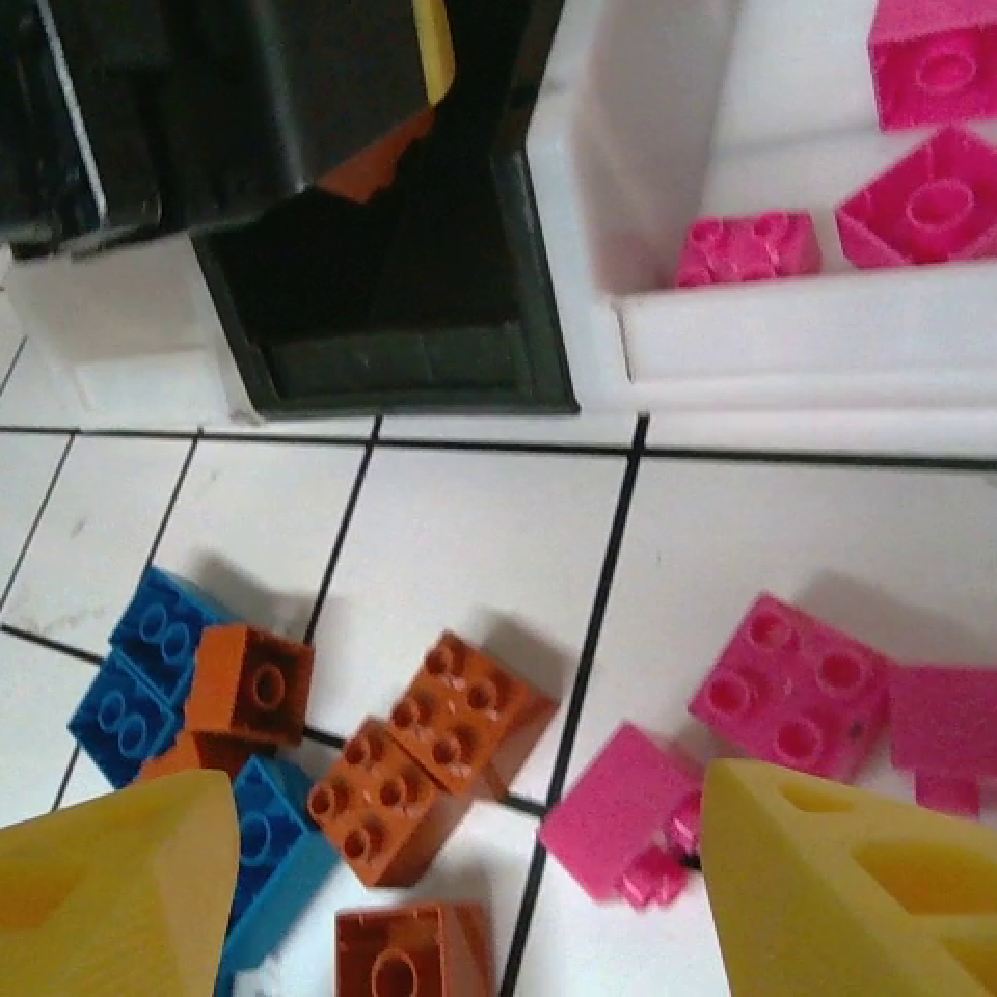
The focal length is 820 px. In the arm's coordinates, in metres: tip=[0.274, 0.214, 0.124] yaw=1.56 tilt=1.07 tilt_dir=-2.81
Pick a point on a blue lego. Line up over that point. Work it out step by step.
Blue lego: pixel (287, 856)
Spot straight below the gripper: (741, 879)
Gap right in the image ≈ -0.112 m
Gap up in the image ≈ 0.010 m
Image right, in the arm's axes = (cos(yaw), sin(yaw)) = (cos(1.56), sin(1.56)) = (0.011, 1.000)
Image up, in the arm's axes = (-sin(yaw), cos(yaw)) = (-1.000, 0.011)
Move = gap right · image right + gap up · image up = -0.112 · (0.011, 1.000) + 0.010 · (-1.000, 0.011) = (-0.011, -0.112) m
New position = tip + move = (0.274, 0.214) + (-0.011, -0.112) = (0.263, 0.102) m
Length of the move = √((-0.011)² + (-0.112)²) = 0.113 m
Lined up before moving (within 0.02 m)? 0.113 ≥ 0.02, so no
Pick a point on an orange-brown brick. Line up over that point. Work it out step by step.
Orange-brown brick: pixel (379, 809)
Spot straight below the gripper: (741, 879)
Gap right in the image ≈ -0.083 m
Gap up in the image ≈ 0.020 m
Image right, in the arm's axes = (cos(yaw), sin(yaw)) = (cos(1.56), sin(1.56)) = (0.011, 1.000)
Image up, in the arm's axes = (-sin(yaw), cos(yaw)) = (-1.000, 0.011)
Move = gap right · image right + gap up · image up = -0.083 · (0.011, 1.000) + 0.020 · (-1.000, 0.011) = (-0.021, -0.083) m
New position = tip + move = (0.274, 0.214) + (-0.021, -0.083) = (0.253, 0.131) m
Length of the move = √((-0.021)² + (-0.083)²) = 0.086 m
Lined up before moving (within 0.02 m)? 0.086 ≥ 0.02, so no
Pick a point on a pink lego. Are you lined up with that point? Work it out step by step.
Pink lego: pixel (956, 198)
Spot straight below the gripper: (741, 879)
Gap right in the image ≈ 0.082 m
Gap up in the image ≈ 0.134 m
Image right, in the arm's axes = (cos(yaw), sin(yaw)) = (cos(1.56), sin(1.56)) = (0.011, 1.000)
Image up, in the arm's axes = (-sin(yaw), cos(yaw)) = (-1.000, 0.011)
Move = gap right · image right + gap up · image up = 0.082 · (0.011, 1.000) + 0.134 · (-1.000, 0.011) = (-0.133, 0.083) m
New position = tip + move = (0.274, 0.214) + (-0.133, 0.083) = (0.141, 0.297) m
Length of the move = √((-0.133)² + 0.083²) = 0.157 m
Lined up (within 0.02 m)? 0.157 ≥ 0.02, so no
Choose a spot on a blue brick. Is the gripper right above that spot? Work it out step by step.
Blue brick: pixel (121, 721)
Spot straight below the gripper: (741, 879)
Gap right in the image ≈ -0.188 m
Gap up in the image ≈ 0.057 m
Image right, in the arm's axes = (cos(yaw), sin(yaw)) = (cos(1.56), sin(1.56)) = (0.011, 1.000)
Image up, in the arm's axes = (-sin(yaw), cos(yaw)) = (-1.000, 0.011)
Move = gap right · image right + gap up · image up = -0.188 · (0.011, 1.000) + 0.057 · (-1.000, 0.011) = (-0.059, -0.187) m
New position = tip + move = (0.274, 0.214) + (-0.059, -0.187) = (0.215, 0.027) m
Length of the move = √((-0.059)² + (-0.187)²) = 0.196 m
Lined up (within 0.02 m)? 0.196 ≥ 0.02, so no
